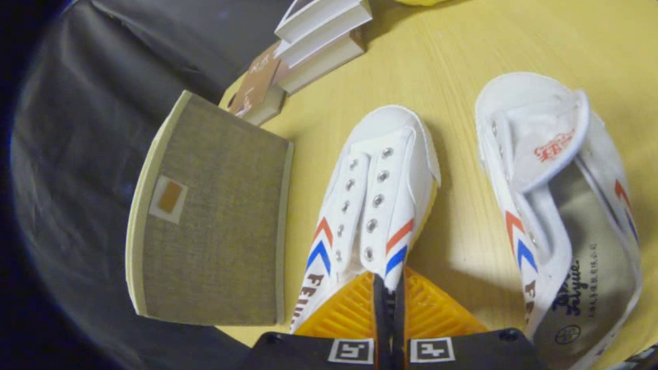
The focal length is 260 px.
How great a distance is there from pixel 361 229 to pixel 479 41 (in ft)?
0.86

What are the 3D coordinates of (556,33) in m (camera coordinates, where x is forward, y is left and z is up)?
(0.137, -0.224, 0.186)

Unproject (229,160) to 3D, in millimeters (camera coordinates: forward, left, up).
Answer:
(274, 114, 30)

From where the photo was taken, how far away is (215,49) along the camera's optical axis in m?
0.78

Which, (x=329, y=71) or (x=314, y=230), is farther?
(x=329, y=71)

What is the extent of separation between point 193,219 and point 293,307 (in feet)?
0.50

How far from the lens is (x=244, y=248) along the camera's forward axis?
10.32 inches

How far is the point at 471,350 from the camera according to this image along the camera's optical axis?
5.5 cm

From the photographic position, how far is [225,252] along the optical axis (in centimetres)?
24.3

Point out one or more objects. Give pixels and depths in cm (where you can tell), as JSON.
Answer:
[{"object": "wooden table", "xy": [620, 53]}, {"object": "grey fabric storage box", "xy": [214, 225], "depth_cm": 24.1}, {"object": "white canvas shoe", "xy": [378, 186]}]

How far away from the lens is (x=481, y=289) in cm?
14.4

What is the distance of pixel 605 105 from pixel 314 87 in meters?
0.39

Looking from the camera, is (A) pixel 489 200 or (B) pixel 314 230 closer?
(A) pixel 489 200

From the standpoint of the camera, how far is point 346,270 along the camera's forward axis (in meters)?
0.14

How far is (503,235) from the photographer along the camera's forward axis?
14.7cm

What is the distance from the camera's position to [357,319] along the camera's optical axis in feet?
0.31

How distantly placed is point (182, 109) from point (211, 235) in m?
0.15
